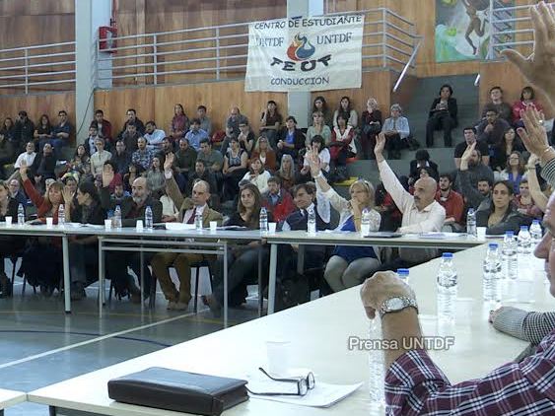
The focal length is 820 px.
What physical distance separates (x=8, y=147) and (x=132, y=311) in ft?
24.7

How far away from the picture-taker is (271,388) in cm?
178

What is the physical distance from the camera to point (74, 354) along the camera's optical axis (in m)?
5.17

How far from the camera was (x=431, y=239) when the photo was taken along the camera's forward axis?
5671 mm

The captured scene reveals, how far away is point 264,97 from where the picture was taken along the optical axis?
12.3 metres

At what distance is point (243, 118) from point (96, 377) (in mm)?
9697

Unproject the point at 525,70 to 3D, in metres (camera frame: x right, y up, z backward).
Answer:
(0.58, 0.32, -1.94)

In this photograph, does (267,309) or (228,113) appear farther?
(228,113)

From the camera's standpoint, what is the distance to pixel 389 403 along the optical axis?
1326 millimetres

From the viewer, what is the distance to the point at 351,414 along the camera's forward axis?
164cm

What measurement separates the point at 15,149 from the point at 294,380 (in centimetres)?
1251

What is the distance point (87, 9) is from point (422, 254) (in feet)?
30.3

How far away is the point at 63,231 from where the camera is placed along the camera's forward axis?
683 centimetres

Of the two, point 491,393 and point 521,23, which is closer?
point 491,393

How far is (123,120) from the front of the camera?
44.0 feet

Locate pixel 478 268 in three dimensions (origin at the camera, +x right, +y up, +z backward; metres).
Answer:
(0.91, -0.28, -3.77)

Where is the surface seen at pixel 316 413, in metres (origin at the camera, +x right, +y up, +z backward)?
(0.08, -0.41, -1.65)

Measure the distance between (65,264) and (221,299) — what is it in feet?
4.31

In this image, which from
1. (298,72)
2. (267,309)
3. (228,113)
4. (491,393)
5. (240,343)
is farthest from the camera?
(228,113)

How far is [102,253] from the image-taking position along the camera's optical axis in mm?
6659

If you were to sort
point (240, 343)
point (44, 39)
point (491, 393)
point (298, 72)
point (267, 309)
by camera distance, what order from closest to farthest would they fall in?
point (491, 393), point (240, 343), point (267, 309), point (298, 72), point (44, 39)

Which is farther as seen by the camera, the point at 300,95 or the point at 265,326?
the point at 300,95

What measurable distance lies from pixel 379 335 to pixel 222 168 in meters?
8.65
